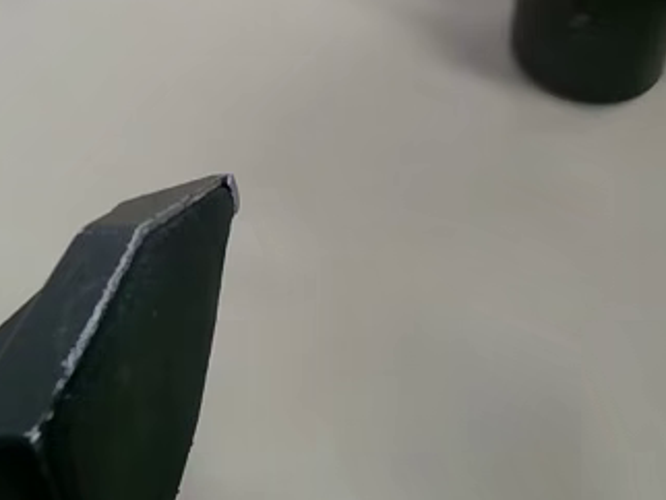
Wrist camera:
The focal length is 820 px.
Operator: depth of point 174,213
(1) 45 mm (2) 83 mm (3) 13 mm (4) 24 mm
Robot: 2
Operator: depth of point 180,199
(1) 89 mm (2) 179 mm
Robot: 1
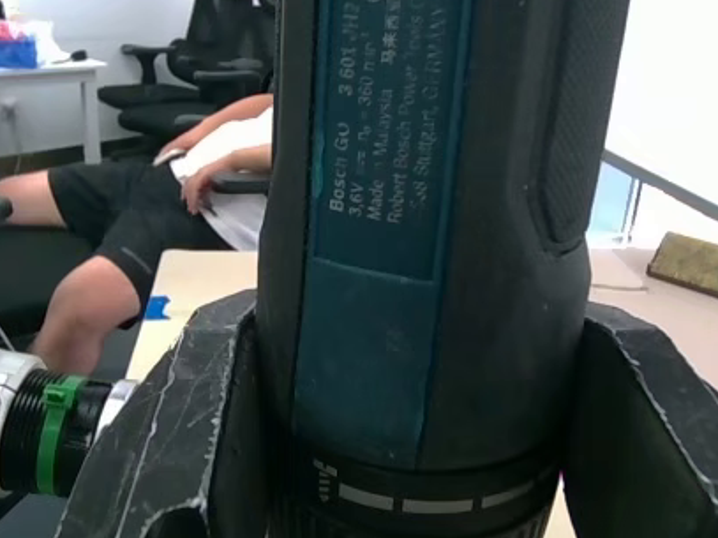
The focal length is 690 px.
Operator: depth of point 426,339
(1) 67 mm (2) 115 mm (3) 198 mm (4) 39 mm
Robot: 1
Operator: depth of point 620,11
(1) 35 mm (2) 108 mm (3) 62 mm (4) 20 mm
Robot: 3
